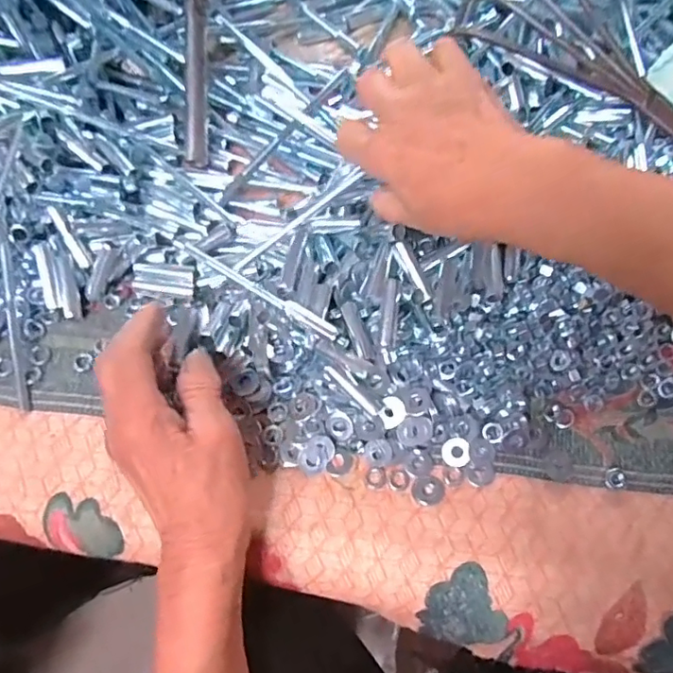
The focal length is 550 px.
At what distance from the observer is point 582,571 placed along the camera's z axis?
30.4 centimetres

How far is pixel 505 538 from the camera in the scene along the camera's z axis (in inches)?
12.35

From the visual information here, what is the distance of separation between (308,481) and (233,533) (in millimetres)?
71

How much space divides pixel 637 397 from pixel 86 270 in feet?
1.284

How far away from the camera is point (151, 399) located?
0.289 metres

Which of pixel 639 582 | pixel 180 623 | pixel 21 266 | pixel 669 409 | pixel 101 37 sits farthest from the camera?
pixel 101 37

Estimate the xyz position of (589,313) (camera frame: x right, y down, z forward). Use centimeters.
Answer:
(17.0, -1.3, 36.1)

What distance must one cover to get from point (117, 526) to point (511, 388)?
269 millimetres

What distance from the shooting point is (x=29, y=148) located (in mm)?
421

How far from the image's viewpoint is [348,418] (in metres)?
0.348

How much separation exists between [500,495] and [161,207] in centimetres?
31.4

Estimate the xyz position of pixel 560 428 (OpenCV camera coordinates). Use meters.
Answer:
(0.152, 0.064, 0.353)

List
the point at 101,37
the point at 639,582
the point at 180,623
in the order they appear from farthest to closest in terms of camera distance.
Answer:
1. the point at 101,37
2. the point at 639,582
3. the point at 180,623

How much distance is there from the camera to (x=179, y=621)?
266 millimetres

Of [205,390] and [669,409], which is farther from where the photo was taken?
[669,409]

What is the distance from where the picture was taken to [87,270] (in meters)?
0.406

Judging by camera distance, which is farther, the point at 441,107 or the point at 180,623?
the point at 441,107

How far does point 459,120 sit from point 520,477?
0.214m

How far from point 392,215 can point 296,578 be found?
0.241m

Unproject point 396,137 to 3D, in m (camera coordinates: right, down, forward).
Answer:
(0.036, -0.109, 0.329)

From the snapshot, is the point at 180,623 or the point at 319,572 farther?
the point at 319,572

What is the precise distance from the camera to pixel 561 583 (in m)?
0.301

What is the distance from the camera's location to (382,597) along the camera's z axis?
0.316 m
